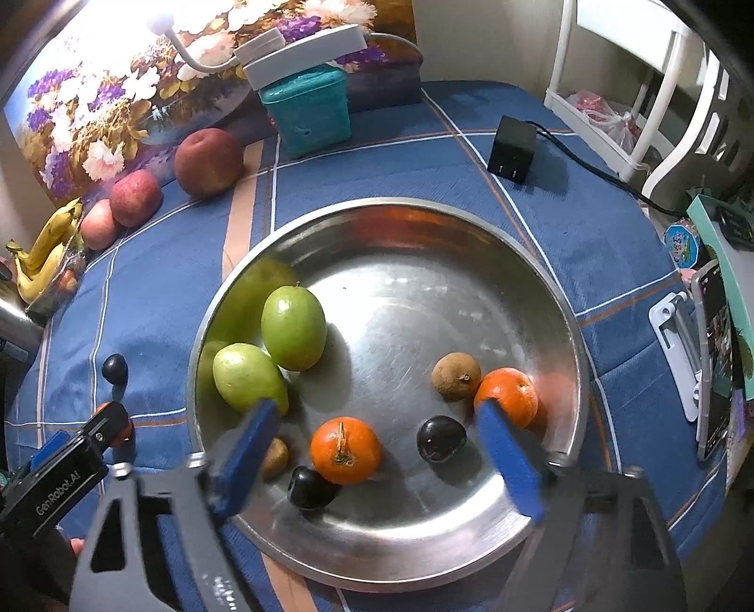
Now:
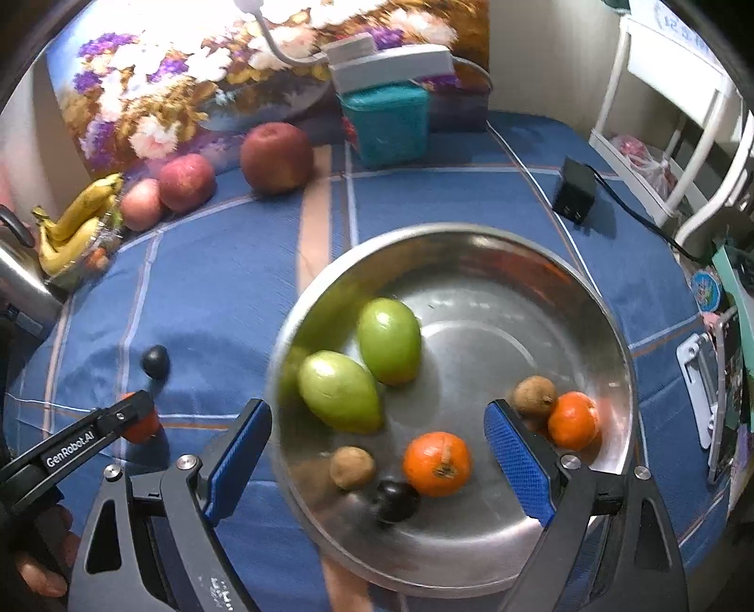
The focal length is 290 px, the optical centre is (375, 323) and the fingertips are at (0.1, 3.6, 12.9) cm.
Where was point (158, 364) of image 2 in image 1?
[116, 370]
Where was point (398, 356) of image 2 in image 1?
[296, 341]
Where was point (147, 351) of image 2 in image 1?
[106, 360]
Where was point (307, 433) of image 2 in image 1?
[228, 424]
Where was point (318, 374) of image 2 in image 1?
[224, 366]
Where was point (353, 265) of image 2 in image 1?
[257, 256]
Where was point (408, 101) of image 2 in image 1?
[323, 85]
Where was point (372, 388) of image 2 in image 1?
[274, 375]
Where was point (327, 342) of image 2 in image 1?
[244, 333]
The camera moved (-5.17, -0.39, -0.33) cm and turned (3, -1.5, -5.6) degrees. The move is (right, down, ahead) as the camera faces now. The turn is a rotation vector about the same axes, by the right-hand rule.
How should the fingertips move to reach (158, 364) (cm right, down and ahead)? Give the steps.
Same point in image 1: (116, 370)
Lens distortion: too large to triangulate
Depth by eye ≈ 17.7 cm
Right of the camera ≈ -16.9 cm
Down from the camera ≈ 3.1 cm
Offset = (right, down, depth) - fingertips = (-16.9, 3.1, 17.7) - (0.1, 3.6, 12.9) = (-17.0, -0.5, 4.8) cm
If I closed now, would that point be between the fingertips? no
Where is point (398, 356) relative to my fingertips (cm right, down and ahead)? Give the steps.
Same point in image 1: (296, 341)
Lens distortion: small
Without the rotation = (296, 341) rotated by (-3, 1.5, 5.6) degrees = (302, 349)
Shift in x = 302 - 398 = -96 px
Pixels from centre = 302 - 375 = -73 px
Depth = (focal length × move right - pixels from centre × move ahead) / shift = (290 × (-5.17) - (-73) × (-0.33)) / (-96) = (-1499.3 - 24.09) / (-96) = -1523.39 / (-96) = 15.9 cm
Right of the camera = (x - centre x) × depth / focal length = (398 - 375) × 15.9 / 290 = 1.3 cm
Down from the camera = (y - centre y) × depth / focal length = (356 - 323) × 15.9 / 290 = 1.8 cm
Offset = (right, down, depth) - fingertips = (1.3, 1.8, 15.9) - (0.1, 3.6, 12.9) = (1.2, -1.8, 3.0) cm
If I closed now, would that point be between the fingertips? no
